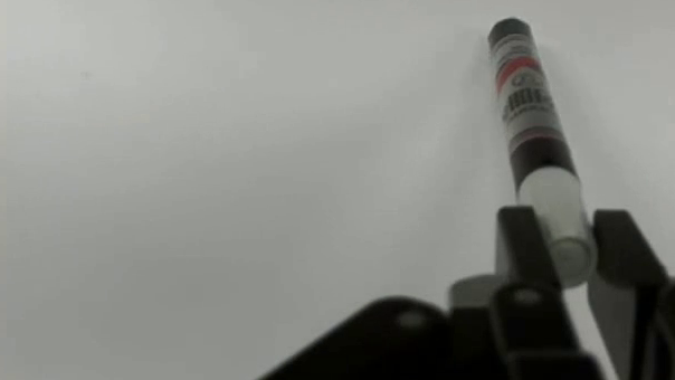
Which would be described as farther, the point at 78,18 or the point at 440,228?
the point at 78,18

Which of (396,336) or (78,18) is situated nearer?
(396,336)

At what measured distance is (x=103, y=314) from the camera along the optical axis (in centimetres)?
29.5

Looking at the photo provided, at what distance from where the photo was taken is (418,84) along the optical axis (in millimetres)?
289

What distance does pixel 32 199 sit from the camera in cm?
30.7

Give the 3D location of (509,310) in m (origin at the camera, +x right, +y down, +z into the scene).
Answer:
(0.026, 0.018, 0.123)

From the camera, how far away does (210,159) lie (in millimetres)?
298

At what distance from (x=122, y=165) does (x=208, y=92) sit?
0.040 meters

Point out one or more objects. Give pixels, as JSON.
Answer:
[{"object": "marker", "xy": [538, 114]}]

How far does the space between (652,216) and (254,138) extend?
14.1 centimetres

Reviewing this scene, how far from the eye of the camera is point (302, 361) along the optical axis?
112 mm

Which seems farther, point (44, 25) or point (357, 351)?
point (44, 25)

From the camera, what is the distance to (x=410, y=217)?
282mm

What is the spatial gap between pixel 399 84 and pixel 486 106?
0.105 feet

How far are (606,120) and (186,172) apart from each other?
0.489 ft

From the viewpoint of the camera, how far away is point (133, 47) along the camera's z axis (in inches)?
12.19

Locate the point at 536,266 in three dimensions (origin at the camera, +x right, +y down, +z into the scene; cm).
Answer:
(3.4, 1.3, 13.9)

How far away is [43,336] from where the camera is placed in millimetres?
298
